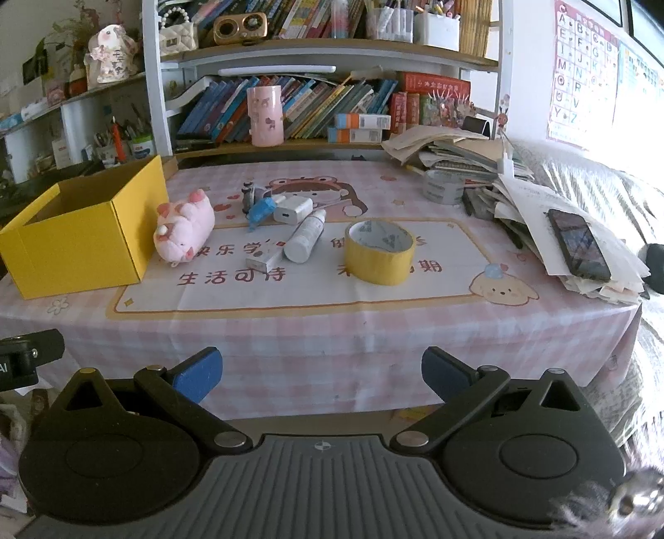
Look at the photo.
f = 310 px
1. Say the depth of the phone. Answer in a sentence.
The phone sits 33.3 centimetres from the camera.
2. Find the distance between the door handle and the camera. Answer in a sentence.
No door handle in view, so I can't say.
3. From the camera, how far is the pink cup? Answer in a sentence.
The camera is separated from the pink cup by 70.0 centimetres.
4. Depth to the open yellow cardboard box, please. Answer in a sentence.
Along the camera's viewing axis, the open yellow cardboard box is 30.1 centimetres out.
